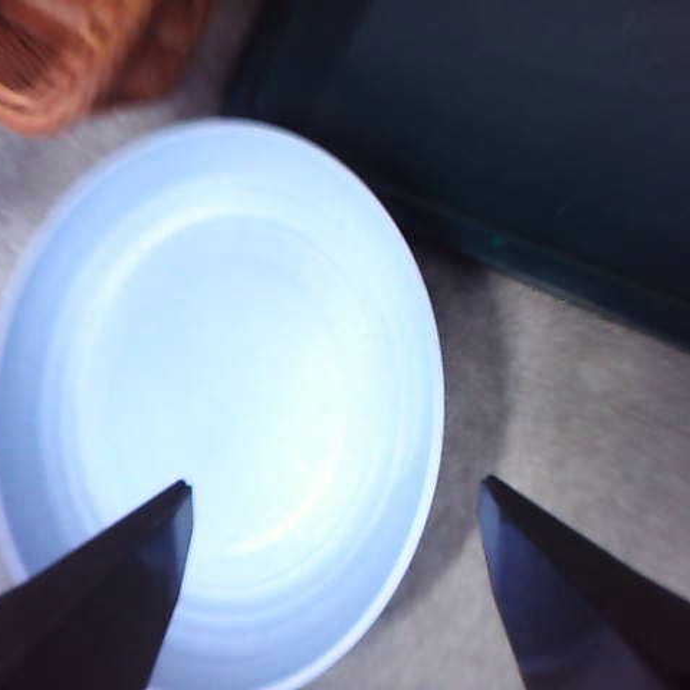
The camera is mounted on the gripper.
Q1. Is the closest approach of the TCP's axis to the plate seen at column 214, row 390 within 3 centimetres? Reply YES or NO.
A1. NO.

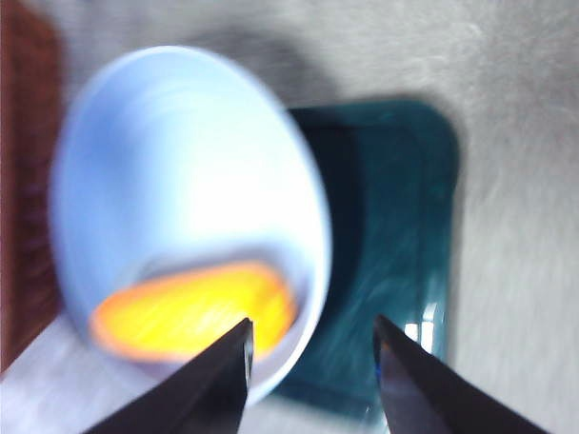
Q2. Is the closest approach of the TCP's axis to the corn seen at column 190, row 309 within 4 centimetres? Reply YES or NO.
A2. NO.

